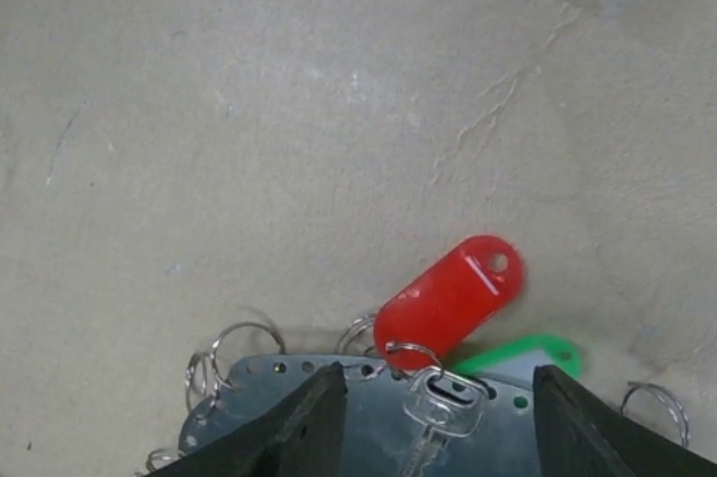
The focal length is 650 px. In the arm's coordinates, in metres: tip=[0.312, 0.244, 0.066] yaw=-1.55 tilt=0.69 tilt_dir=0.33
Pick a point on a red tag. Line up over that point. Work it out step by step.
Red tag: pixel (464, 289)
Spot straight below the gripper: (478, 317)
Gap right in the image ≈ -0.004 m
Gap up in the image ≈ 0.008 m
Image right, in the arm's axes = (cos(yaw), sin(yaw)) = (cos(-1.55), sin(-1.55)) = (0.021, -1.000)
Image up, in the arm's axes = (-sin(yaw), cos(yaw)) = (1.000, 0.021)
Move = gap right × image right + gap up × image up = -0.004 × (0.021, -1.000) + 0.008 × (1.000, 0.021) = (0.008, 0.004) m
New position = tip + move = (0.312, 0.244) + (0.008, 0.004) = (0.320, 0.248) m
Distance to move = √(0.008² + 0.004²) = 0.009 m
Lined up before moving (within 0.02 m)? 0.009 < 0.02, so yes
